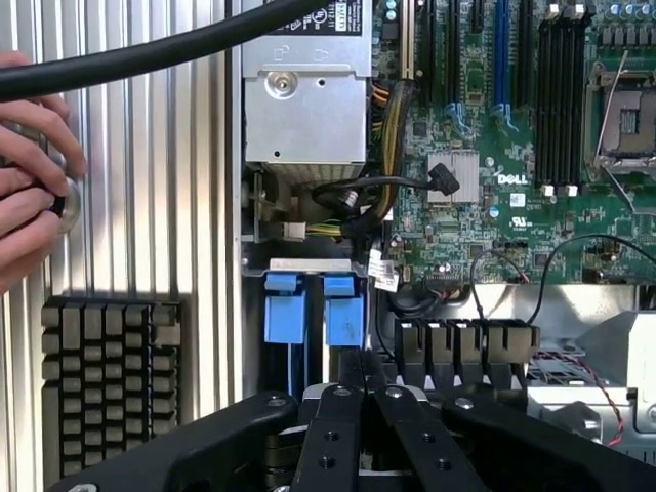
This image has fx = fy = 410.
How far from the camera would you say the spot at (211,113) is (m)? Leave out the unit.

0.374

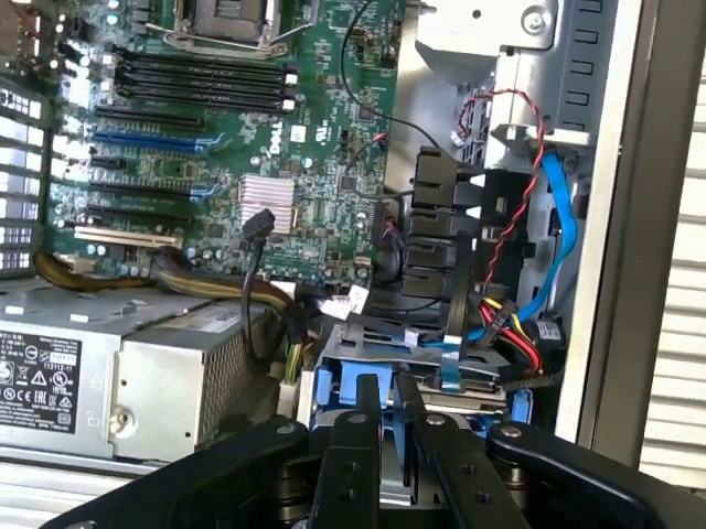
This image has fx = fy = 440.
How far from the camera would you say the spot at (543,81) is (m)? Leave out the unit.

0.273

